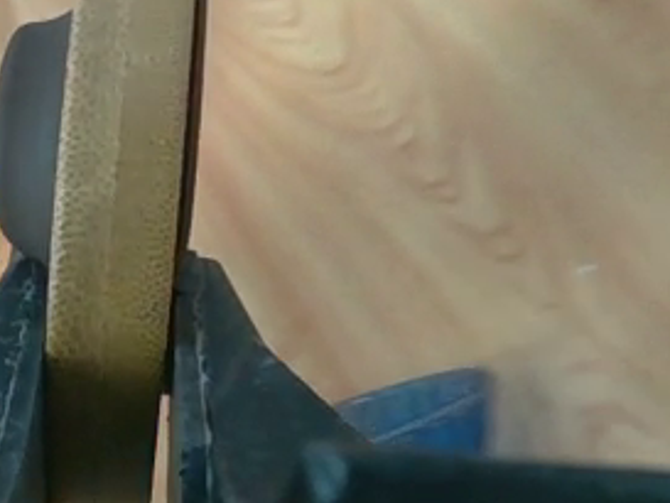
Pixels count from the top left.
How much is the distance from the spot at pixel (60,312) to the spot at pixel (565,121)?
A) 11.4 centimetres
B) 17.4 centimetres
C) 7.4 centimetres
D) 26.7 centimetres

D

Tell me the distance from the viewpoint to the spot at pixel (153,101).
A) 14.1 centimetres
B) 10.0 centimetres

B

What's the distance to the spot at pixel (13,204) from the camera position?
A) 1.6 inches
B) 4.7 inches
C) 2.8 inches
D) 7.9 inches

B

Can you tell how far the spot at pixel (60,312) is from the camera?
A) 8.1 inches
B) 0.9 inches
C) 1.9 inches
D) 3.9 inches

D

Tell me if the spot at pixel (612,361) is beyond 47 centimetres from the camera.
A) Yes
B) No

B

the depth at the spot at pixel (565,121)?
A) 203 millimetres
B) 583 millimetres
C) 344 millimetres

C

